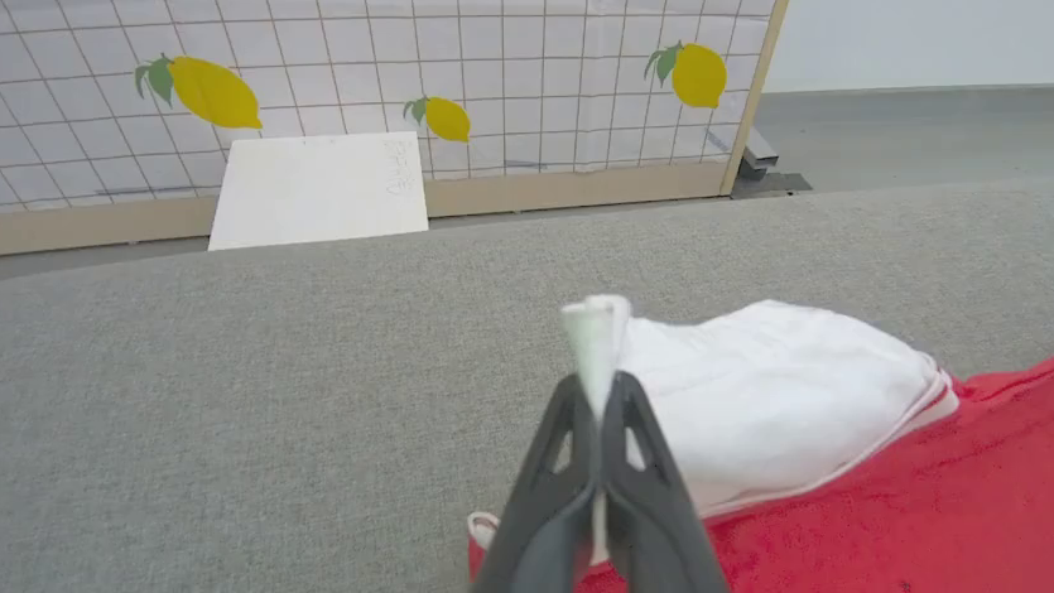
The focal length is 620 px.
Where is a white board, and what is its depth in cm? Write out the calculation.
Location: (319, 188)
Endpoints: (218, 195), (422, 179)
Size in pixels = sqrt((422 - 218)^2 + (195 - 179)^2) = 205 px
Actual size ≈ 20.4 cm
Depth = focal length * actual size / size in pixels = 620 * 20.4 / 205 = 61.7 cm
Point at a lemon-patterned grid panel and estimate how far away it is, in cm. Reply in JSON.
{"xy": [274, 32], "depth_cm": 60.1}
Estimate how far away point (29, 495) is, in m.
0.21
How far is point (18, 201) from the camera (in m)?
0.67
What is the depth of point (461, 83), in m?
0.69
